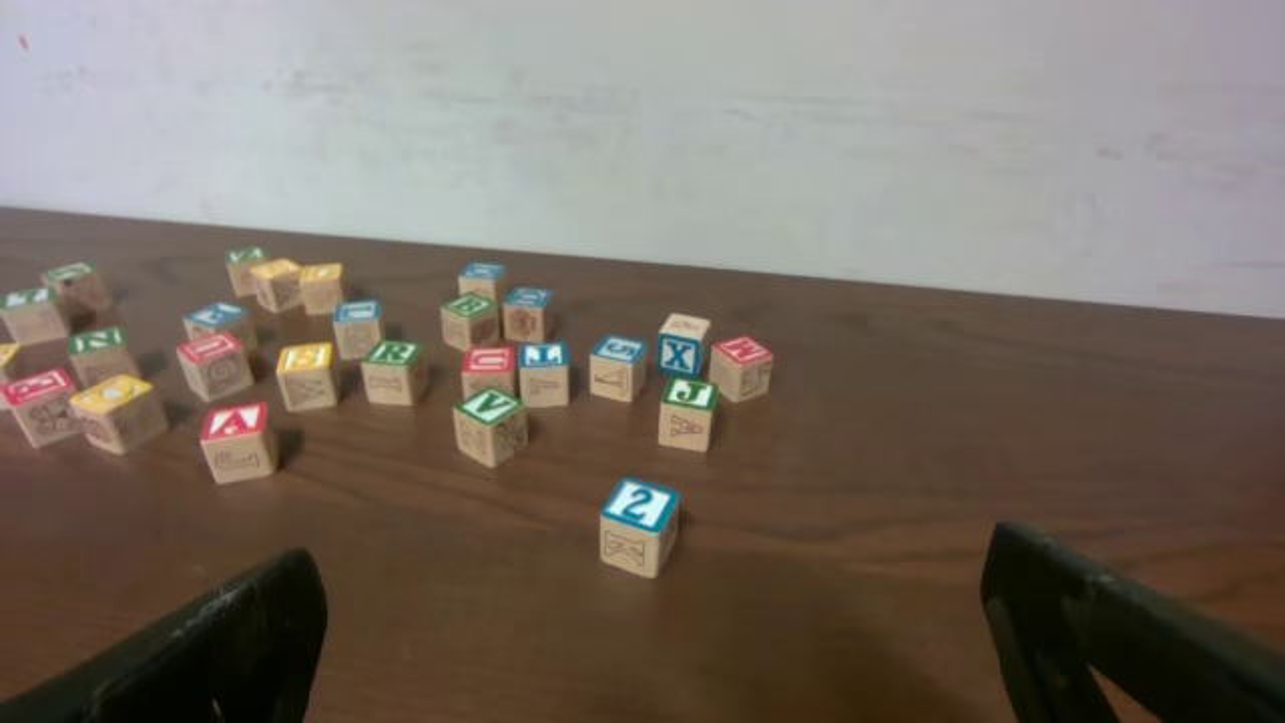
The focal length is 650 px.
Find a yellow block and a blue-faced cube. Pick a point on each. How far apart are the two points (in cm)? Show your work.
Yellow block: at (123, 388), depth ≈ 36.8 cm
Blue-faced cube: at (617, 360), depth ≈ 41.3 cm
Difference in the image plane ≈ 28.1 cm
Depth difference = 41.3 - 36.8 = 4.5 cm
Total distance = √(difference in the image plane² + depth difference²) = √(28.1² + 4.5²) = 28.5 cm
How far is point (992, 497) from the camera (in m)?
0.36
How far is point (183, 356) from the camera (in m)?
0.40
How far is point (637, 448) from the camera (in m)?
0.39
